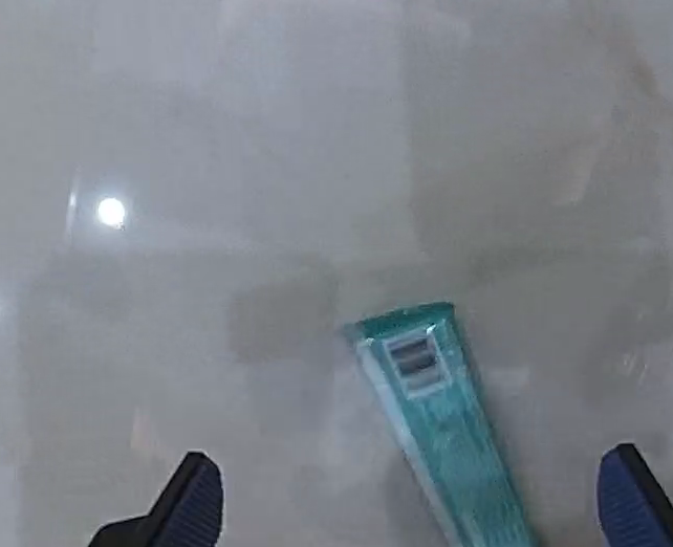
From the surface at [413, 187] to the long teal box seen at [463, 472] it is 0.087 m.
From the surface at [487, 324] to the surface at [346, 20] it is 0.091 m.
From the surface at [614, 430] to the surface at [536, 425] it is 0.028 m.
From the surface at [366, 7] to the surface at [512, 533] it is 0.164 m.
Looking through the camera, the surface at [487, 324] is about 0.178 m away.
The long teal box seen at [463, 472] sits 0.187 m from the camera.
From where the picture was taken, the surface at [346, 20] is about 0.156 m away.
